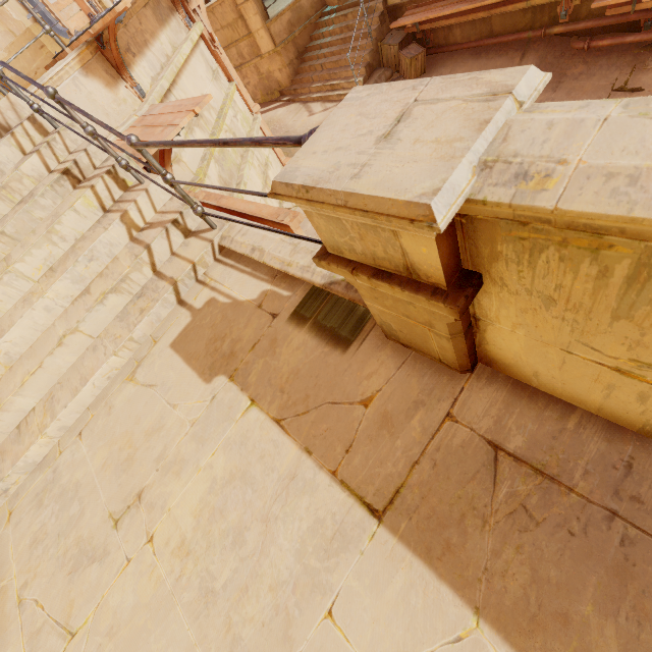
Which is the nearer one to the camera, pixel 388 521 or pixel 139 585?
pixel 388 521

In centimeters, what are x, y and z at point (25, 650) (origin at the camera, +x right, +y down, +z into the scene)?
(-180, 195, 196)

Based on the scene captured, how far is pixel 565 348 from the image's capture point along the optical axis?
3.63 ft

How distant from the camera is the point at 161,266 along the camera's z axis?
3.39 metres

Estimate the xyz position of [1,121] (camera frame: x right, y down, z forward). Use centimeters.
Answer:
(-412, -259, 414)

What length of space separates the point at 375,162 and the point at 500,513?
4.65 feet

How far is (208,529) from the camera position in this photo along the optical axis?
6.06ft

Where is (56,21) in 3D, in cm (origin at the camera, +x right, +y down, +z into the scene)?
(-496, -560, 600)

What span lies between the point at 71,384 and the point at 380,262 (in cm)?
318

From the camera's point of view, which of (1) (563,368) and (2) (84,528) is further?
(2) (84,528)

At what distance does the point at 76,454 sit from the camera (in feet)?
8.76

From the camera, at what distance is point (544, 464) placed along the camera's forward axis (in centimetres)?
135

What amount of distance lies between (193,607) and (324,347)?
1.53 meters

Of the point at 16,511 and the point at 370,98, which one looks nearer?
the point at 370,98

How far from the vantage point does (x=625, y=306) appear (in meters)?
0.81

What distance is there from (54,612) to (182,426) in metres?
1.27

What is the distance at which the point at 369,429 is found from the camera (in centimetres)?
174

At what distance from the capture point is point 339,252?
1.34m

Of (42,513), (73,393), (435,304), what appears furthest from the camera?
(73,393)

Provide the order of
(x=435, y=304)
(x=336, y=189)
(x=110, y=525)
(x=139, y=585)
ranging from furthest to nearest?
(x=110, y=525), (x=139, y=585), (x=435, y=304), (x=336, y=189)

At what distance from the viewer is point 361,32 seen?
10.2 meters

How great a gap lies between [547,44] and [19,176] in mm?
11364

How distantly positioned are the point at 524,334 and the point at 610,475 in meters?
0.65
